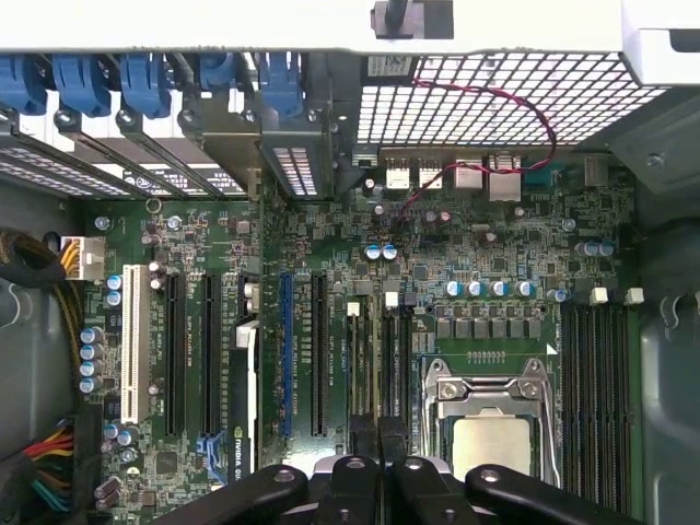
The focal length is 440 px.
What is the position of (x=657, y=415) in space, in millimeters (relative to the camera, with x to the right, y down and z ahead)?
(175, 83, 242)

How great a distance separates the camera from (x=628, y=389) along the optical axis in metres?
0.24

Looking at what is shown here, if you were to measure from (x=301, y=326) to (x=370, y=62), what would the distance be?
0.542ft

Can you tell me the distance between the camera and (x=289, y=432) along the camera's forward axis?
0.24 metres

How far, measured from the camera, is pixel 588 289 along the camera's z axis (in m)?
0.24

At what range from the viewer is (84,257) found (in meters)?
0.23

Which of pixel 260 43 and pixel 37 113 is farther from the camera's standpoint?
pixel 37 113

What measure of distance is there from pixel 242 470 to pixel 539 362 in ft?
0.56

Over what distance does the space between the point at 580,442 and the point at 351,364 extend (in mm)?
139

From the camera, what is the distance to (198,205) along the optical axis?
0.820ft

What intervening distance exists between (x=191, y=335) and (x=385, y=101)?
0.546 feet

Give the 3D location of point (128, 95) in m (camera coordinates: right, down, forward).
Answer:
(-0.067, -0.053, 0.130)

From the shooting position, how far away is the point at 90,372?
23.6 centimetres

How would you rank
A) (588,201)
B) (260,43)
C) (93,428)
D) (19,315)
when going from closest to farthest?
(260,43) → (19,315) → (93,428) → (588,201)

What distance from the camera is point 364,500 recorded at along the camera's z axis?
0.300 ft

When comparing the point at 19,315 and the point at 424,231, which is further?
the point at 424,231

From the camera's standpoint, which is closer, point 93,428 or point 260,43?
point 260,43

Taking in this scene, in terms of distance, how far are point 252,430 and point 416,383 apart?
10.5 centimetres

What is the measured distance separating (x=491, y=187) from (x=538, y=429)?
0.14 m

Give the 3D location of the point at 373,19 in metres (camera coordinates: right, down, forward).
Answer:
(0.006, -0.059, 0.102)

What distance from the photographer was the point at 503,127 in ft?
0.63

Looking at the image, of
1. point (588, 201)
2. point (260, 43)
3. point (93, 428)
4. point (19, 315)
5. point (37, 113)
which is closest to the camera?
point (260, 43)

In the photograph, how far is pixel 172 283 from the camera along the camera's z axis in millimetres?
240
